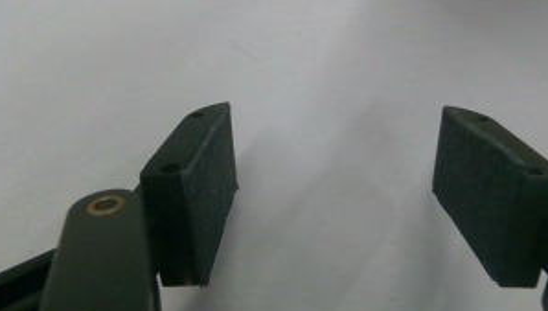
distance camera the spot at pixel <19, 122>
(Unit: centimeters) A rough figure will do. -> Maybe 12 centimeters.
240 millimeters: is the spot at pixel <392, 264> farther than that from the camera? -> no
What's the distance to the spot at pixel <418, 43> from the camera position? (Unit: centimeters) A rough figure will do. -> I'd say 14 centimeters.
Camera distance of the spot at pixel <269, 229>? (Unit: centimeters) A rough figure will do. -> 11 centimeters or so.
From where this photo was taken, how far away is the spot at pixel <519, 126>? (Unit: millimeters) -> The camera is 128 millimeters from the spot at pixel <519, 126>.
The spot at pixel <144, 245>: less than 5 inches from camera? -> yes
